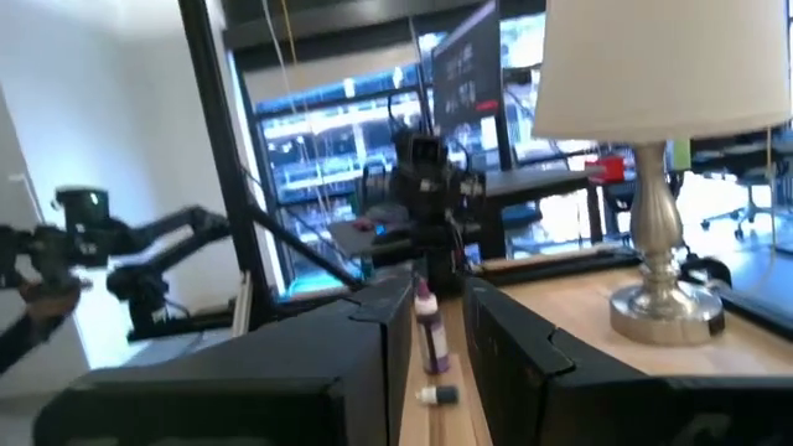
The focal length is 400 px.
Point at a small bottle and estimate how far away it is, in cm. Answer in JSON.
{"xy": [434, 345], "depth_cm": 49.4}
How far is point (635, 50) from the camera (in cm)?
40.1
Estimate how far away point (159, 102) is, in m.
2.834
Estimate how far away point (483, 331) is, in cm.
8.6
